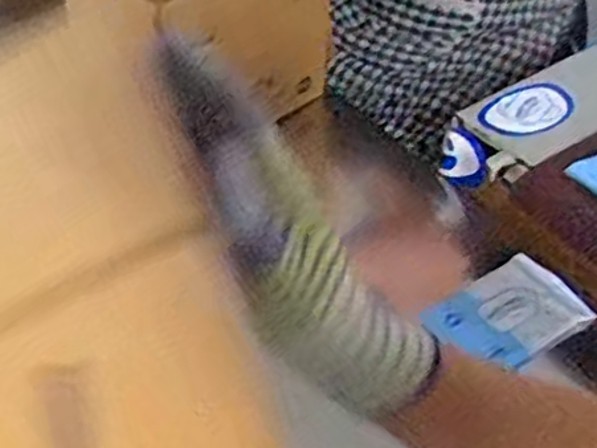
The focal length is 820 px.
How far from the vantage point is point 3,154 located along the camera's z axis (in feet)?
1.041

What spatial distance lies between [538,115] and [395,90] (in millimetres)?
268

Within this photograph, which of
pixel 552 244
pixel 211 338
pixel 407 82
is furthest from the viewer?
pixel 407 82

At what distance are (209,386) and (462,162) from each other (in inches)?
26.65

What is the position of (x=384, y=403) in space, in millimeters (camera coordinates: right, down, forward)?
(38, 79, 359)

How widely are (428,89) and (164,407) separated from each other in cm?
91.6

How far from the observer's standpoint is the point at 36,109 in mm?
318

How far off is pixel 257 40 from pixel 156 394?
2.494 ft

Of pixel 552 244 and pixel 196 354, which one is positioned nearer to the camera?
pixel 196 354

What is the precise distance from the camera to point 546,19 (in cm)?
114.9

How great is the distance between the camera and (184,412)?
0.199 metres

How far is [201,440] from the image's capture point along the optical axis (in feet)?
0.636

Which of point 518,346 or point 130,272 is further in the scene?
point 518,346

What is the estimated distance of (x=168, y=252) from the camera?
0.221 metres

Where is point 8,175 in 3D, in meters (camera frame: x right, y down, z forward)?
(-0.114, -0.019, 0.317)

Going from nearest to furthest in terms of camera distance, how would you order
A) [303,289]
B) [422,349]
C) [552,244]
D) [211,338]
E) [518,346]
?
[211,338], [303,289], [422,349], [518,346], [552,244]

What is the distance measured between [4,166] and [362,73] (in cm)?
80.9

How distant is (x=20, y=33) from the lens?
132.0 centimetres

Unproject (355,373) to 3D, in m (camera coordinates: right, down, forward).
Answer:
(0.024, 0.064, 0.350)

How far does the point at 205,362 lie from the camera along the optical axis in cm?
20.2

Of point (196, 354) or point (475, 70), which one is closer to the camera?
point (196, 354)

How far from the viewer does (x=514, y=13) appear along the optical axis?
3.711ft

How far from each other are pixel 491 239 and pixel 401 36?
350 millimetres
